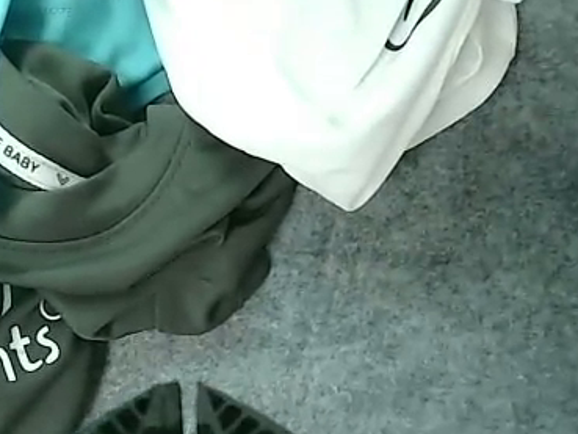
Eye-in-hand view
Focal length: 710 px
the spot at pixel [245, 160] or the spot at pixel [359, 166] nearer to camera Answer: the spot at pixel [359, 166]
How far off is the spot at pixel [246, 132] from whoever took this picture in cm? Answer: about 22 cm
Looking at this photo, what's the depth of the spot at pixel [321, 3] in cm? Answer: about 21 cm
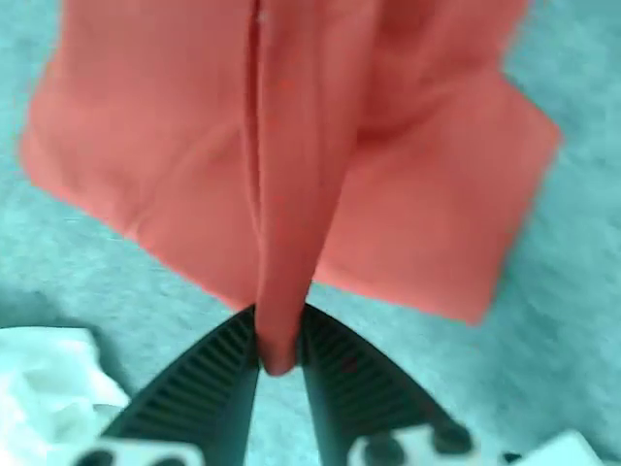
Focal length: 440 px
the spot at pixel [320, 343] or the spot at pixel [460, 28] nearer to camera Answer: the spot at pixel [320, 343]
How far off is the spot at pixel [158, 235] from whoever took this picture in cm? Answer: about 21 cm
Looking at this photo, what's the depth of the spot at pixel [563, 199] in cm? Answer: about 21 cm
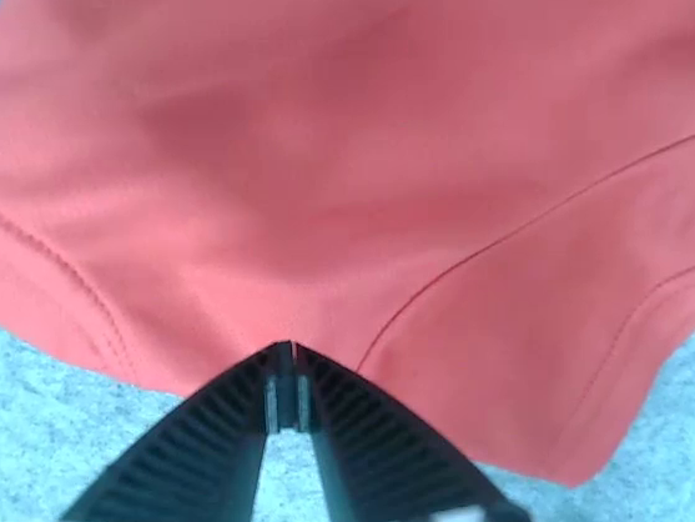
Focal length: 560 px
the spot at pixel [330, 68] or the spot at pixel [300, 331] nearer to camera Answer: the spot at pixel [330, 68]
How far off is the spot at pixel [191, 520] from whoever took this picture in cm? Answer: about 8 cm
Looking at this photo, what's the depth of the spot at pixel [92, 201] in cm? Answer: about 14 cm
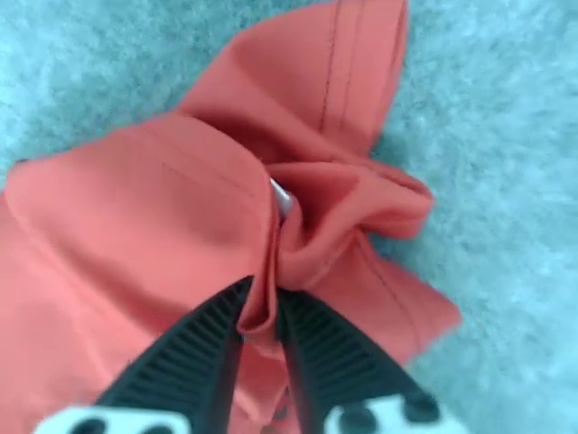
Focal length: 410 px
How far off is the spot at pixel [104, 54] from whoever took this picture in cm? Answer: about 14 cm
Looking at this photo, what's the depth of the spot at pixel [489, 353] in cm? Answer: about 17 cm
